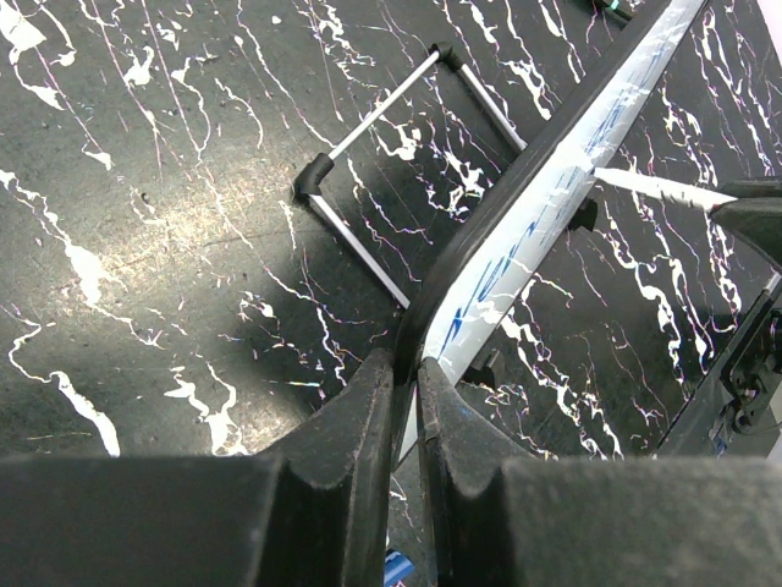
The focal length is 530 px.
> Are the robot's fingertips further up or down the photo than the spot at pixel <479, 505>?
Up.
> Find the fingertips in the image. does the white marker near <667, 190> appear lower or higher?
Higher.
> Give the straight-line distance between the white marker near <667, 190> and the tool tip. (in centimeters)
19.7 centimetres.
